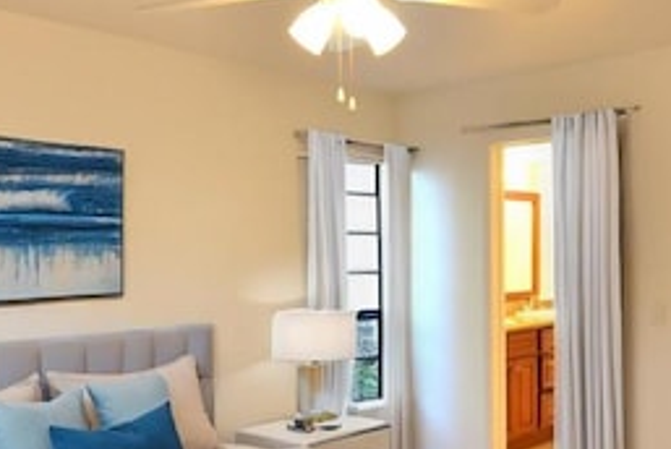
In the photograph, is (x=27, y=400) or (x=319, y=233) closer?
(x=27, y=400)

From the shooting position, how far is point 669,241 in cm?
472

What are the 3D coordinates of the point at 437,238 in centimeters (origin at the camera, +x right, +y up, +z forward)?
(69, -11, 571)

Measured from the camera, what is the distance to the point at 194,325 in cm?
443

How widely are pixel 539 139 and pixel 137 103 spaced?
243cm

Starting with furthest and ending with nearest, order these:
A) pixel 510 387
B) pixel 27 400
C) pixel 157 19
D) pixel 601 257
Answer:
pixel 510 387
pixel 601 257
pixel 157 19
pixel 27 400

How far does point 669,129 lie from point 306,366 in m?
2.43

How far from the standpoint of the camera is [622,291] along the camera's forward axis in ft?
15.8

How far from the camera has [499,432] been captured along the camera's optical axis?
5436 mm

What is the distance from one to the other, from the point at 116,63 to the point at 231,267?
47.9 inches

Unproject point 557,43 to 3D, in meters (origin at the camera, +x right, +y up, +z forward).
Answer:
(1.17, 0.93, 4.60)

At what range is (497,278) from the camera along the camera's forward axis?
5.46 metres

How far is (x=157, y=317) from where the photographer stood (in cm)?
430

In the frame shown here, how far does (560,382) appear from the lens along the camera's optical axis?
4.92 metres

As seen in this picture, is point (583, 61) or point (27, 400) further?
point (583, 61)

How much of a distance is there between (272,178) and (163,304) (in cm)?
107

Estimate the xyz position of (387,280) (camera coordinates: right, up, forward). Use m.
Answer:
(0.35, -0.39, 5.63)

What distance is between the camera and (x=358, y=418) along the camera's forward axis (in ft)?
15.8

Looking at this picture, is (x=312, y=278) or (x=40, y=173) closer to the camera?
(x=40, y=173)

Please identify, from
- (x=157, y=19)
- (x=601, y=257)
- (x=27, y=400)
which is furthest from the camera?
(x=601, y=257)

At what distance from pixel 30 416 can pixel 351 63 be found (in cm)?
277

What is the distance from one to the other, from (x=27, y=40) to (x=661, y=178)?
3.36 m

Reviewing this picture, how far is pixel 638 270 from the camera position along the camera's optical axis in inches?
190
